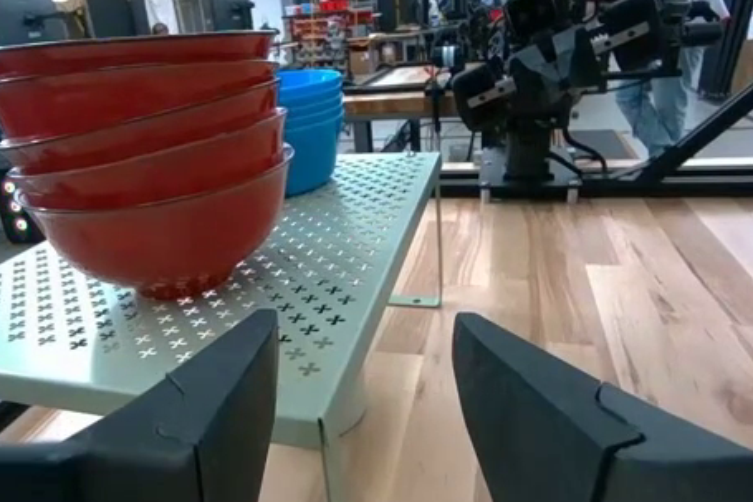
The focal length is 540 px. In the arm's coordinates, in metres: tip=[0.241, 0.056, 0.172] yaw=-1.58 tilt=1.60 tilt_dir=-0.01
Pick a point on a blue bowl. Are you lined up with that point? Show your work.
Blue bowl: at (313, 136)
Going straight down, the gripper lands: below the picture
Gap right in the picture: about -0.019 m
Gap up in the picture: about 0.256 m
Picture right, in the arm's axes = (cos(yaw), sin(yaw)) = (cos(-1.58), sin(-1.58)) = (-0.009, -1.000)
Picture up, in the arm's axes = (-sin(yaw), cos(yaw)) = (1.000, -0.009)
Move = gap right * picture right + gap up * picture up = -0.019 * (-0.009, -1.000) + 0.256 * (1.000, -0.009) = (0.256, 0.017) m
Goal = tip + move = (0.241, 0.056) + (0.256, 0.017) = (0.497, 0.073) m
Length of the move = sqrt(0.256^2 + 0.017^2) = 0.257 m
Lined up (within 0.02 m)? 0.257 >= 0.02, so no
